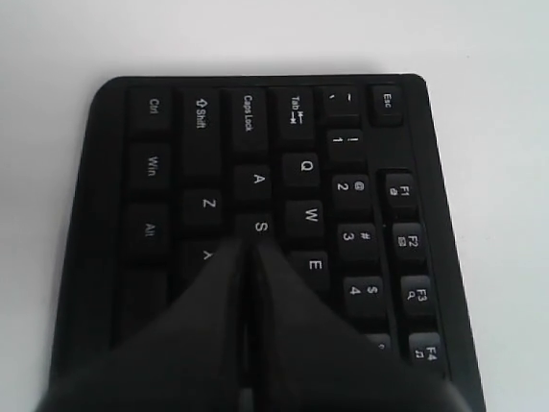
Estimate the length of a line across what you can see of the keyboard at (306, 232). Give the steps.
True size ≈ 14.3 cm
Endpoints: (72, 215), (454, 243)
Apparent size = sqrt((454 - 72)^2 + (243 - 215)^2) = 383 px
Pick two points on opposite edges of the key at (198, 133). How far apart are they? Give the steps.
True size ≈ 1.4 cm
Endpoints: (182, 133), (220, 133)
Apparent size = 220 - 182 = 38 px
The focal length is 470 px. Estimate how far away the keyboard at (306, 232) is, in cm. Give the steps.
Distance = focal length * true size / apparent size = 470 * 14.3 / 383 = 17.5 cm
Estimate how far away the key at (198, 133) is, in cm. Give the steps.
Distance = focal length * true size / apparent size = 470 * 1.4 / 38 = 17.3 cm
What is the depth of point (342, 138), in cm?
18.6
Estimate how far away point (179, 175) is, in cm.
17.8
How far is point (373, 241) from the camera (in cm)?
17.3
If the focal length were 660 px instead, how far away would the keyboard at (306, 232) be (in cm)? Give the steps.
Distance = focal length * true size / apparent size = 660 * 14.3 / 383 = 24.6 cm
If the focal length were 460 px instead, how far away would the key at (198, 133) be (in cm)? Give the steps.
Distance = focal length * true size / apparent size = 460 * 1.4 / 38 = 16.9 cm
